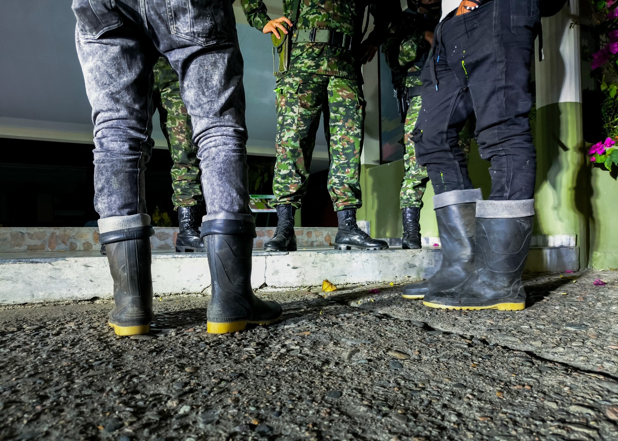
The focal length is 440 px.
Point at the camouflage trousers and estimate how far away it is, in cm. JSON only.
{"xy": [177, 136], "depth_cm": 227.7}
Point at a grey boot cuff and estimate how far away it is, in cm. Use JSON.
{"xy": [505, 209], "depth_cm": 137.4}
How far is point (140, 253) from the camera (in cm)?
115.3
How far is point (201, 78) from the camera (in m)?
1.180
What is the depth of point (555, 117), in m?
2.358
